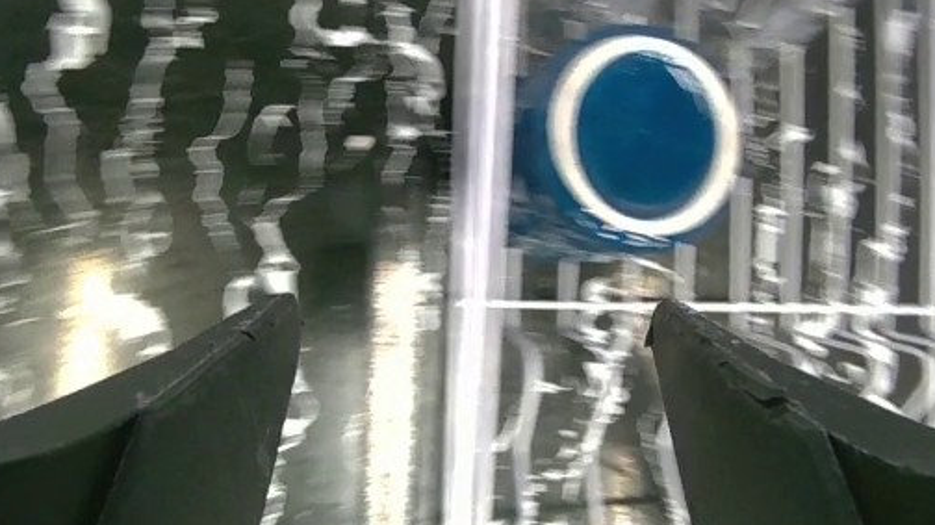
Which is more near to the fingers, the dish rack at 889,253 or the dark blue mug at 626,128?
1: the dark blue mug
2: the dish rack
1
